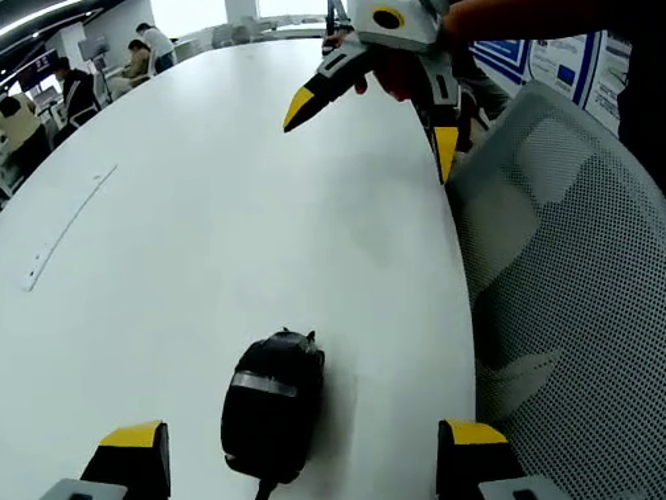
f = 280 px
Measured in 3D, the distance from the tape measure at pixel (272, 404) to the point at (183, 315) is 6 inches.
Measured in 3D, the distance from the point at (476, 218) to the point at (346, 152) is 8 inches.
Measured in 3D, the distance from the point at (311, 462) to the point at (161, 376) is 6 inches.
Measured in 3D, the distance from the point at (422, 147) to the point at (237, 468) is 17 inches.
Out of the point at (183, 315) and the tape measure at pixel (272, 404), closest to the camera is the tape measure at pixel (272, 404).
